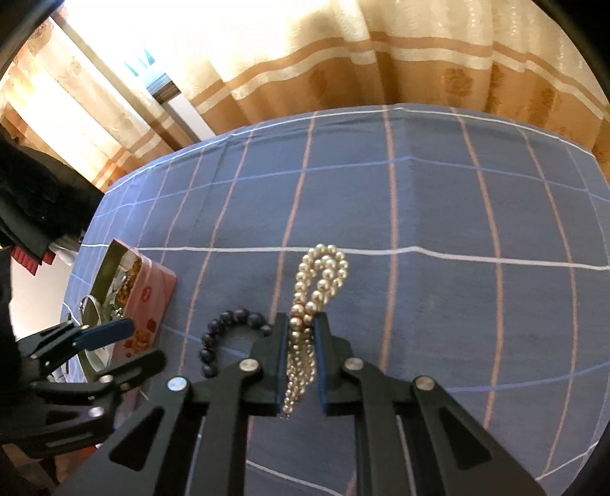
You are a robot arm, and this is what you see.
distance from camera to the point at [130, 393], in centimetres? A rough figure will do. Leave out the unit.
19

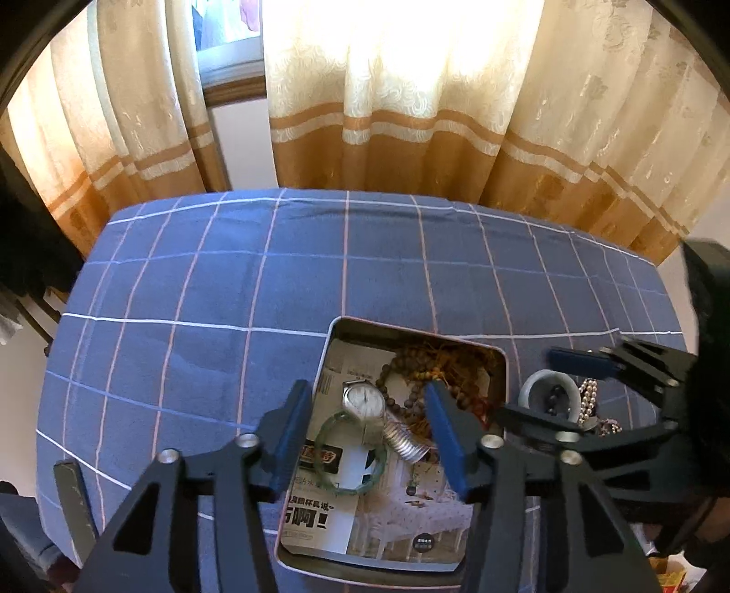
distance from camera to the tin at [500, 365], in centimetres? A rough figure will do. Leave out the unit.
22

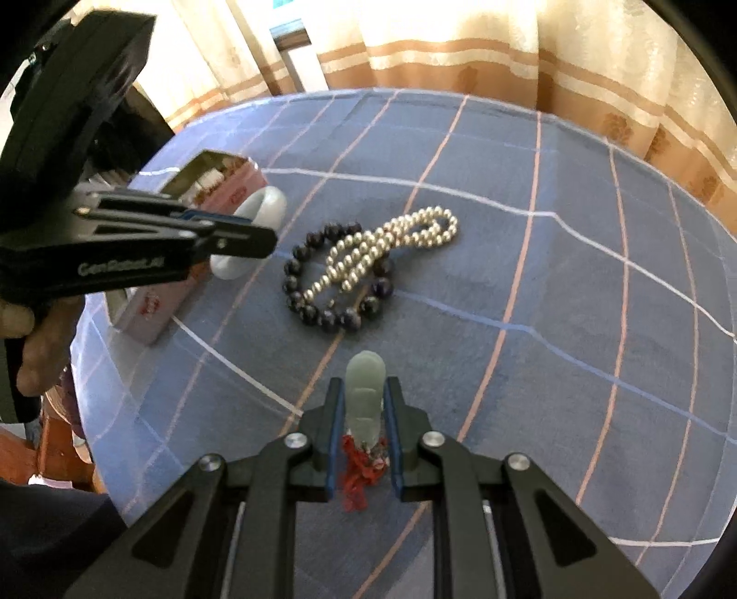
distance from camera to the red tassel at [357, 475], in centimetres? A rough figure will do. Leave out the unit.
12

